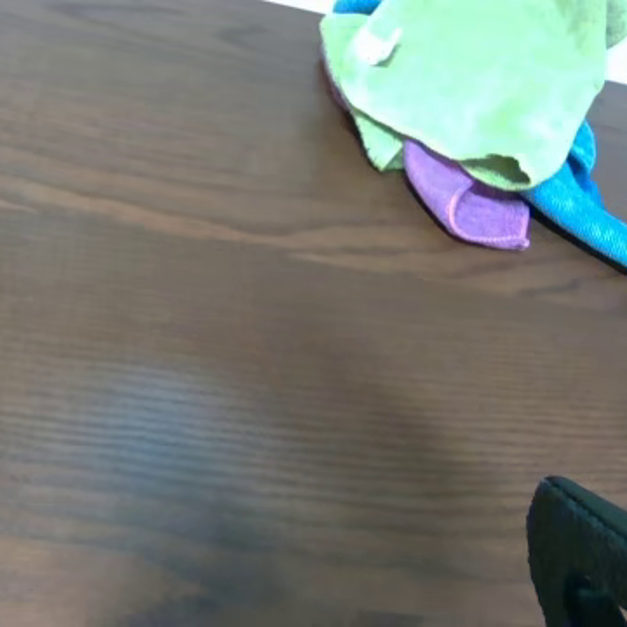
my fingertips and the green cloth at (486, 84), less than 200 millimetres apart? No
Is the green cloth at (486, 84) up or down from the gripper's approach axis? Up
